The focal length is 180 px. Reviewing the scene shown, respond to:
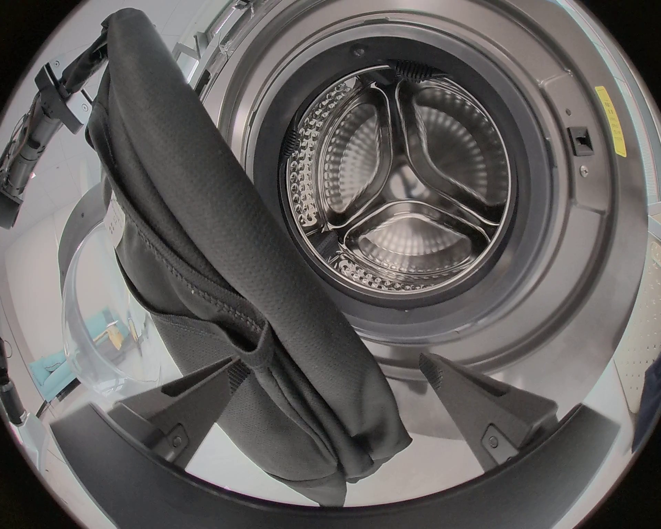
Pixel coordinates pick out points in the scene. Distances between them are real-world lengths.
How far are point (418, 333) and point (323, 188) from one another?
1.458 ft

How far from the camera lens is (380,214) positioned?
43.0 centimetres

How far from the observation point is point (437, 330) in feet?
0.509

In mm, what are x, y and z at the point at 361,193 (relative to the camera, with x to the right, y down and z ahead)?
(76, -179, 433)

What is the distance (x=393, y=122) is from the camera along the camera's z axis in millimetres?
315

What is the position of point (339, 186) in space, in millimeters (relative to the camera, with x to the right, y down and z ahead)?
(23, -213, 469)

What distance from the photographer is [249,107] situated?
166 millimetres

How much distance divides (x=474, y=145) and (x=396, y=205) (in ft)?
0.734

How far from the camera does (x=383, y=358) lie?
21.8cm

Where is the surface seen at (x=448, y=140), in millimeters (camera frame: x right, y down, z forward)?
(245, -257, 286)

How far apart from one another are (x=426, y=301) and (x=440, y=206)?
0.819 feet

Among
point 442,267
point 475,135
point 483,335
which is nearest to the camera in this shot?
point 483,335

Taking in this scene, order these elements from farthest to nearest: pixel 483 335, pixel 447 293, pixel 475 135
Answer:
pixel 475 135 → pixel 447 293 → pixel 483 335

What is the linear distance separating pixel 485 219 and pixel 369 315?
0.342m

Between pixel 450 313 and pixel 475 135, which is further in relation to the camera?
pixel 475 135

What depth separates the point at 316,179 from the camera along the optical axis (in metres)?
0.472

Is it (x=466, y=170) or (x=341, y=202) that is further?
(x=341, y=202)

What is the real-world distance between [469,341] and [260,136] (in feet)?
1.042

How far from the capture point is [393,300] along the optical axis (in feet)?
0.794

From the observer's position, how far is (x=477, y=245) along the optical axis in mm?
336

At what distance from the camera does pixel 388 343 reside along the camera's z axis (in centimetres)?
19.9

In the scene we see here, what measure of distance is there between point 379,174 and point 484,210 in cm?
25.1

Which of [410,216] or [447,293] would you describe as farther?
[410,216]
